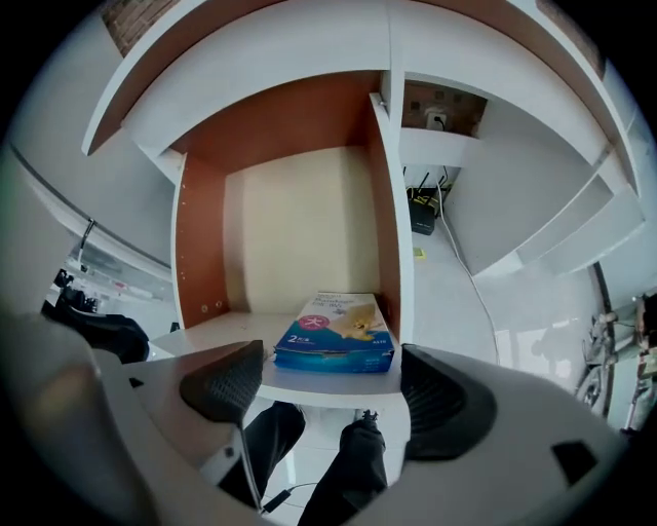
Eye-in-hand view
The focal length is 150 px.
camera proximity the spot at pixel (230, 386) vs the spot at pixel (264, 219): the spot at pixel (230, 386)
camera range to the spot at pixel (280, 189): 23.0 cm
the spot at pixel (232, 236) → the spot at pixel (334, 190) length: 18.9 cm
